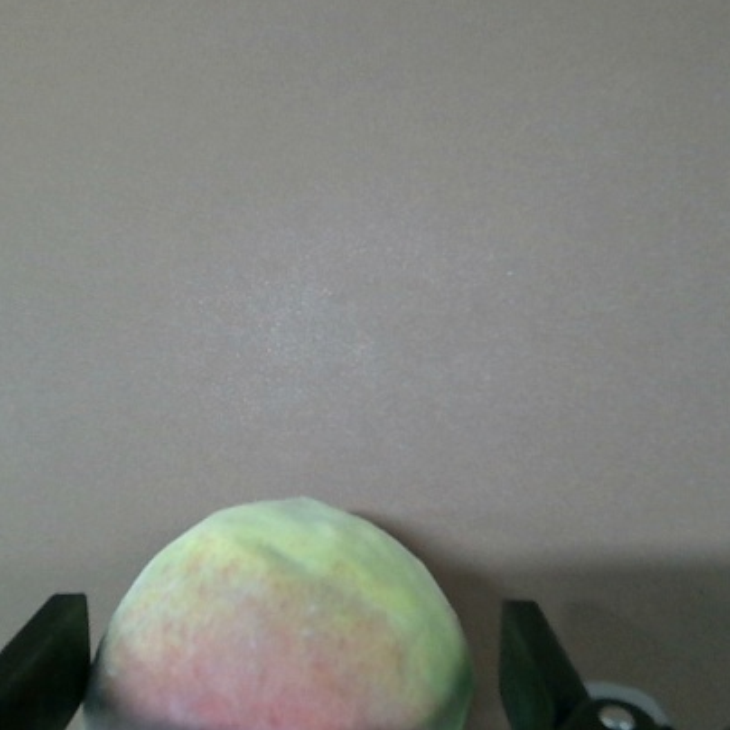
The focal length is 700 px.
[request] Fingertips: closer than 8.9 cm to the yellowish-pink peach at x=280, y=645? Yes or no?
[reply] Yes
